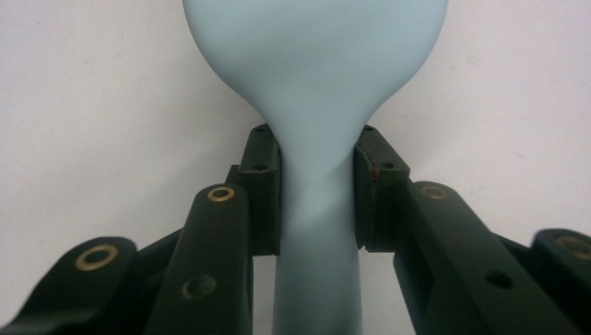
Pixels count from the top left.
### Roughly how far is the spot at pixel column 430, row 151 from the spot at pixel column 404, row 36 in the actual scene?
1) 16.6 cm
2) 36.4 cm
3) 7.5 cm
3)

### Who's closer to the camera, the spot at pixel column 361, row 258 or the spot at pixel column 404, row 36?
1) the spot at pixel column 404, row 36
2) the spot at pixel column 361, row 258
1)

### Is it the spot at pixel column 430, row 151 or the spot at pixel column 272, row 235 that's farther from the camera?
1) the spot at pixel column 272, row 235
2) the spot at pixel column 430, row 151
2)

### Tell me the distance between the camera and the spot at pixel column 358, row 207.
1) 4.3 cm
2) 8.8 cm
2)

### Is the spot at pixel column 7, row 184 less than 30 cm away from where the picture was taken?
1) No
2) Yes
2)

